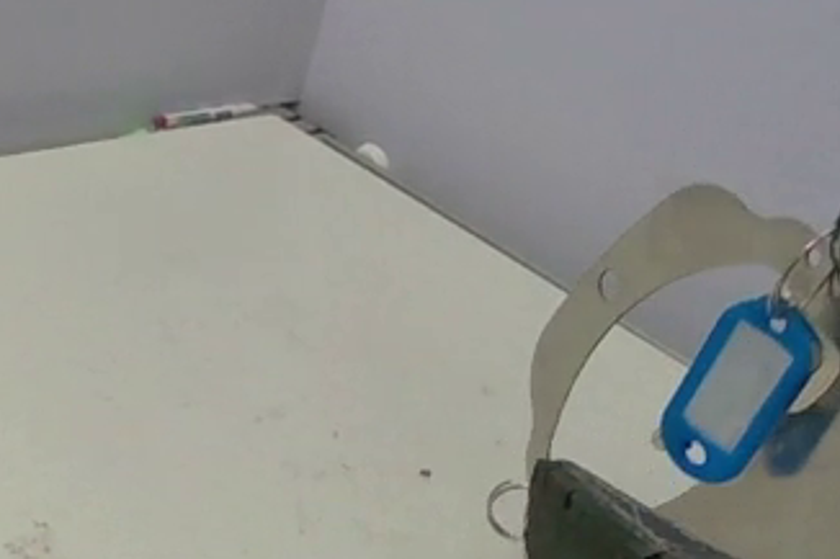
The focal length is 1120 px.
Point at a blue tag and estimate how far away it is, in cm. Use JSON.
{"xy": [751, 364], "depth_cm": 23.1}
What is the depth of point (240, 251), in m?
0.814
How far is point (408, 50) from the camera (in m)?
1.021
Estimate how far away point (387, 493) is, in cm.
61.8
